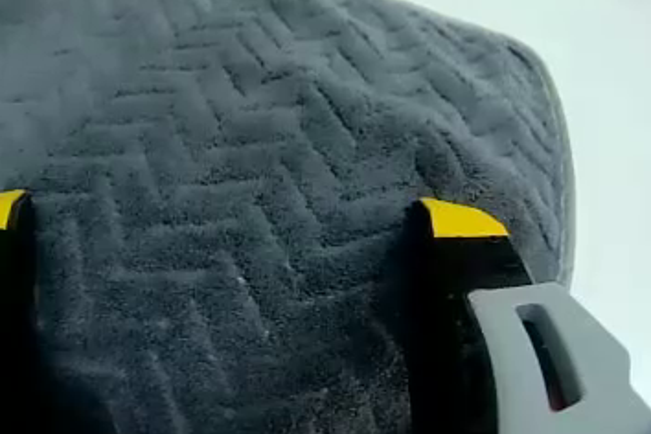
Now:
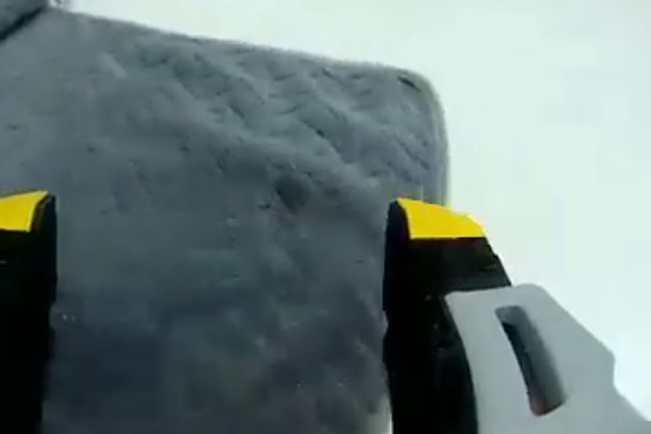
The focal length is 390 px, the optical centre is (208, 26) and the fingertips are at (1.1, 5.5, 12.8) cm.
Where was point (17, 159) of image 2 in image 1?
[67, 91]
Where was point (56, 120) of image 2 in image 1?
[119, 42]
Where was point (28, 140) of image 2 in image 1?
[83, 67]
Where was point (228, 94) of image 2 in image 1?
[338, 39]
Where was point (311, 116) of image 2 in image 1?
[436, 78]
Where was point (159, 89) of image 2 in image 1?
[254, 22]
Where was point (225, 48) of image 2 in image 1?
out of view
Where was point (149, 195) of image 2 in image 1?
[250, 153]
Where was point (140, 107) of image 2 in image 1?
[233, 42]
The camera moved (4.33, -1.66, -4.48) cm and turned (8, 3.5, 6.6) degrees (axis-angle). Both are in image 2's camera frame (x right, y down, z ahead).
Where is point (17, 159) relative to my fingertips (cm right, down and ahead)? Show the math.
Same point in image 1: (67, 91)
Lens distortion: too large to triangulate
Estimated depth ≈ 19.4 cm
Right of the camera ≈ -10.9 cm
Down from the camera ≈ 7.6 cm
Offset = (right, down, depth) - fingertips = (-10.9, 7.6, 19.4) - (1.1, 5.5, 12.8) = (-12.0, 2.1, 6.6) cm
Is that point where the fingertips would close? no
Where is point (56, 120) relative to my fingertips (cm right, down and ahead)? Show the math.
Same point in image 1: (119, 42)
Lens distortion: too large to triangulate
Estimated depth ≈ 22.5 cm
Right of the camera ≈ -9.5 cm
Down from the camera ≈ 5.9 cm
Offset = (right, down, depth) - fingertips = (-9.5, 5.9, 22.5) - (1.1, 5.5, 12.8) = (-10.6, 0.4, 9.7) cm
Is that point where the fingertips would close? no
